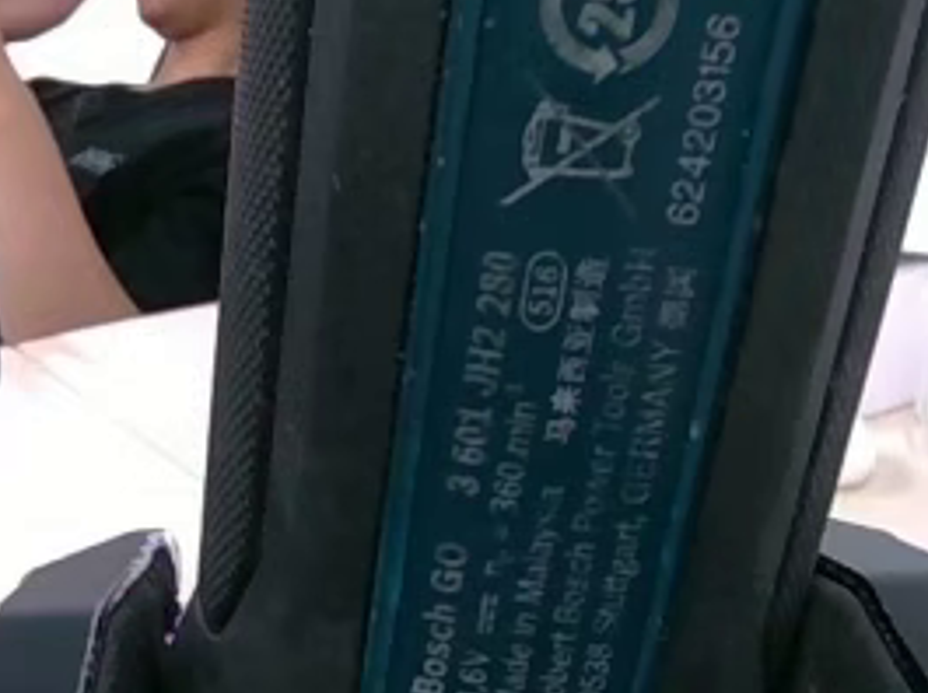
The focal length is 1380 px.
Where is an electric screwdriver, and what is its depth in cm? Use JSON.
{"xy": [579, 138], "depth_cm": 6.2}
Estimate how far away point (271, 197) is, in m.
0.067
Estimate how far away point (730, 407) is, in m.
0.066
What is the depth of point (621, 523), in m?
0.068
